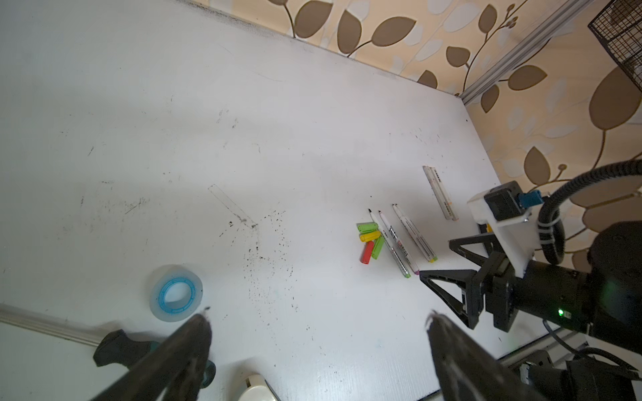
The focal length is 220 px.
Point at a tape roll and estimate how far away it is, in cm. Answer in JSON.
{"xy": [170, 309], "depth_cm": 24.7}
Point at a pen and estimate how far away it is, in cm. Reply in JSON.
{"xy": [386, 223], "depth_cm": 43.7}
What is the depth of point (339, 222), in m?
0.397
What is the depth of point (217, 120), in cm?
37.3
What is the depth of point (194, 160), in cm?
33.2
